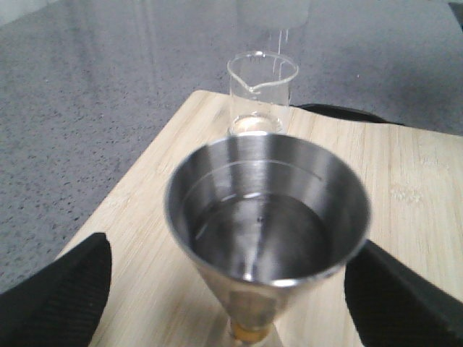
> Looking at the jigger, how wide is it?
About 4.5 cm, judging by the image.
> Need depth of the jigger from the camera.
Estimated at 10.8 cm.
